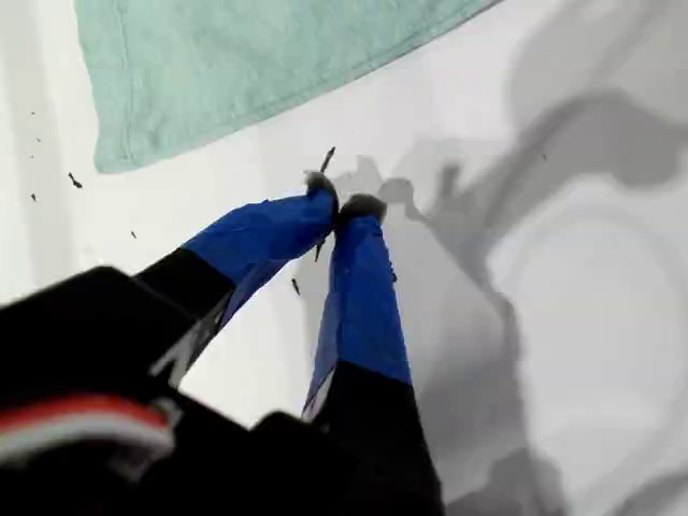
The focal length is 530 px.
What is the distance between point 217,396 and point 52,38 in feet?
0.628

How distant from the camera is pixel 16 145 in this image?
0.287 meters

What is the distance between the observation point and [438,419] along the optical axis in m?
0.197

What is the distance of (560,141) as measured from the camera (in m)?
0.160

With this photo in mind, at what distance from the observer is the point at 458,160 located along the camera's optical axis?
0.176 meters

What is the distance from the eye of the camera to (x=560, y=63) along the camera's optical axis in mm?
156

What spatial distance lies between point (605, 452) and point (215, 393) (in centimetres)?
16.4

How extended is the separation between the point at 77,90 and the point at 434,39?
179 millimetres

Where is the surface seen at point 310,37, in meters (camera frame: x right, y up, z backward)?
(-0.011, 0.079, -0.190)

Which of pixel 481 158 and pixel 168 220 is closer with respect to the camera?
pixel 481 158

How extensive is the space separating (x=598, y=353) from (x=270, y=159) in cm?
13.7

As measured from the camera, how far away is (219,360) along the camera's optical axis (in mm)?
245

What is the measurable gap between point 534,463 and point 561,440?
0.014 meters

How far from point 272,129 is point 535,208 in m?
0.104

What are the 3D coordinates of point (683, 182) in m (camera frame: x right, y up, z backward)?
(0.095, 0.021, -0.147)

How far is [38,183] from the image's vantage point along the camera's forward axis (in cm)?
28.5

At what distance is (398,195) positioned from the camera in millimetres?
188

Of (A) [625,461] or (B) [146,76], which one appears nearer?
(A) [625,461]

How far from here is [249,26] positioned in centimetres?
20.2

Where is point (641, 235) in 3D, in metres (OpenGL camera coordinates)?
(0.087, 0.006, -0.155)

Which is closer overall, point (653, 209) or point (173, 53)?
point (653, 209)
